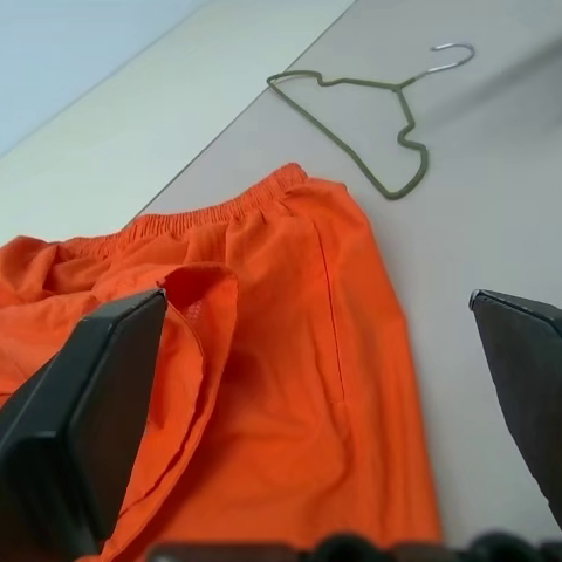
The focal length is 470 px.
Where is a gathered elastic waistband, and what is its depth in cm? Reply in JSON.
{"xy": [272, 187], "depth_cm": 33.4}
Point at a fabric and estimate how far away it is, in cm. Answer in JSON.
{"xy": [285, 436], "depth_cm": 21.9}
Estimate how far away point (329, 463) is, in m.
0.205
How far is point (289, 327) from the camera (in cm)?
25.6
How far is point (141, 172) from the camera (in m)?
0.433
